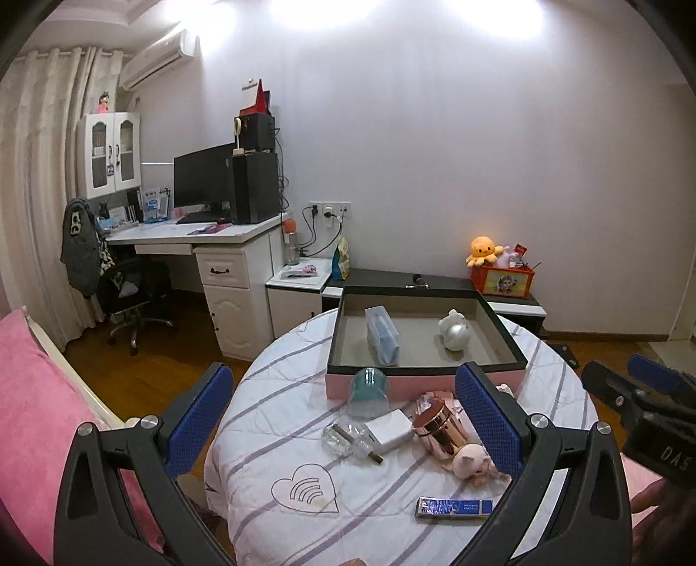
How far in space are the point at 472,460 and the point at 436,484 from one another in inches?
1.83

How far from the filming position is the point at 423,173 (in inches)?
51.32

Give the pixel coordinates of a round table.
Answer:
(269, 418)

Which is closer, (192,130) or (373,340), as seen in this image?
(373,340)

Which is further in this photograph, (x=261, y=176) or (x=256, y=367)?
(x=261, y=176)

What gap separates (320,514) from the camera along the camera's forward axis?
0.185 m

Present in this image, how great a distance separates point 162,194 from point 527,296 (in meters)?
2.596

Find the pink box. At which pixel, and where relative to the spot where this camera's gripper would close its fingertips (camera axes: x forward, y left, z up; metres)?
(418, 385), offset (0.184, -0.098, -0.090)

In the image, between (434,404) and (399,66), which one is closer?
(434,404)

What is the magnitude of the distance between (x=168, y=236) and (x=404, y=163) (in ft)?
4.313

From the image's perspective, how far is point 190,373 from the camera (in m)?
1.275

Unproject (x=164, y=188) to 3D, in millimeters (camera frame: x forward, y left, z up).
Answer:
(1689, 1408, 777)

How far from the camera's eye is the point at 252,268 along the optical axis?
1.207 metres

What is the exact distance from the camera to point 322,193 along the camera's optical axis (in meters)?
1.467

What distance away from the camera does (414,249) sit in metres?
1.479

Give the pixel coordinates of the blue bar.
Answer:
(455, 507)

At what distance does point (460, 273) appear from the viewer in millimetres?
1469

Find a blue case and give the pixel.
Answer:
(381, 334)

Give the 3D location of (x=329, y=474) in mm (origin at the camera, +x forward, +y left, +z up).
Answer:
(229, 12, -195)

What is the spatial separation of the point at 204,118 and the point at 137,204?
100.2cm

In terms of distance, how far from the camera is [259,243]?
1.236 metres

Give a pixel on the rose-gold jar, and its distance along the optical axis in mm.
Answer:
(438, 428), 236 mm
